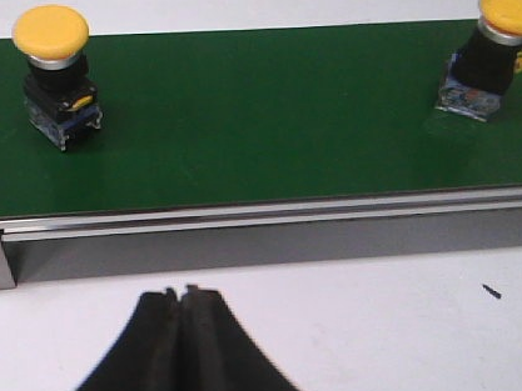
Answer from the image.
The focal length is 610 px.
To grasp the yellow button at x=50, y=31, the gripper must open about 3.7 cm.
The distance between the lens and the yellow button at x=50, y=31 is 30.7 cm.
